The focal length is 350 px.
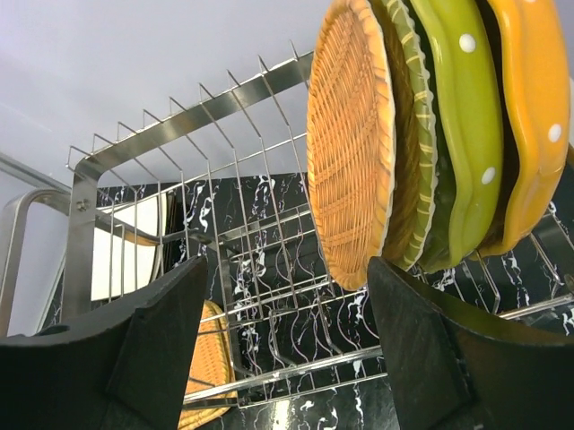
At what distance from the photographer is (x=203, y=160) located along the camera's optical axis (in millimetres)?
711

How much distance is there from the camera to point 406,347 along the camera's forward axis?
0.10 meters

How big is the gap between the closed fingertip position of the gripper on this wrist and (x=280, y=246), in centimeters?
51.4

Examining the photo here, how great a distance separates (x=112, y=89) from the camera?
1.733 feet

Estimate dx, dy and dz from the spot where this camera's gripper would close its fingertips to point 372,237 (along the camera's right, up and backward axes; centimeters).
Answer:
(4.0, 1.1, -1.4)

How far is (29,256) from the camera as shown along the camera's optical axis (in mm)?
850

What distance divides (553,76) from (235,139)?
54.7cm

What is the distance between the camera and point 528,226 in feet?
0.51

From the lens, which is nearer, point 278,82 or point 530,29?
point 530,29

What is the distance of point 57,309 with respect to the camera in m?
0.82

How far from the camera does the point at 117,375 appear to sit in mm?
72

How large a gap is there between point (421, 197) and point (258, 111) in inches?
16.91

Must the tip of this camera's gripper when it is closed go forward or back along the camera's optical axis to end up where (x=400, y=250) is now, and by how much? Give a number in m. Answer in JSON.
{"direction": "forward", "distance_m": 0.034}

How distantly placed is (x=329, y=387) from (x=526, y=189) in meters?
0.49

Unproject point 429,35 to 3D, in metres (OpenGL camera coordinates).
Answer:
(0.048, 0.064, -0.121)

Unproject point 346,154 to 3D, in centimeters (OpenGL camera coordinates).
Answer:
(4.0, 4.6, -25.2)

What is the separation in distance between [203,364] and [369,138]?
1.733 feet

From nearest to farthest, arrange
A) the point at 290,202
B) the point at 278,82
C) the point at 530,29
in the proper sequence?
the point at 530,29, the point at 278,82, the point at 290,202

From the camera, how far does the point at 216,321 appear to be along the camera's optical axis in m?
0.61

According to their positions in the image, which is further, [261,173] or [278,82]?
[261,173]

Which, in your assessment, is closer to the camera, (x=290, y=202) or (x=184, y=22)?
(x=184, y=22)

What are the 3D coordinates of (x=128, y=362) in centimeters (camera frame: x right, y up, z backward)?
(-3.6, -3.2, -7.7)

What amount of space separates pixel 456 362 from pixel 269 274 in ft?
1.92

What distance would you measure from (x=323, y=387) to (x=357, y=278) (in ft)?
1.35

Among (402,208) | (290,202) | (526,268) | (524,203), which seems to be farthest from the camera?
(290,202)

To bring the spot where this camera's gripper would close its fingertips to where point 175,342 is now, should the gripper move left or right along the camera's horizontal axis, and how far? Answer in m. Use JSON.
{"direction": "left", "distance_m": 0.034}

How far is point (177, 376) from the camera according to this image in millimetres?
109
